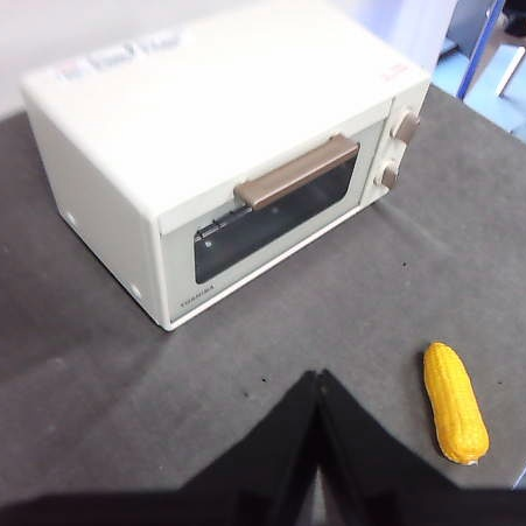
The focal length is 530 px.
Query: Would you say the yellow corn cob at 460,425 is less than 70 centimetres from the gripper's fingertips? Answer in JSON.
Result: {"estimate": true}
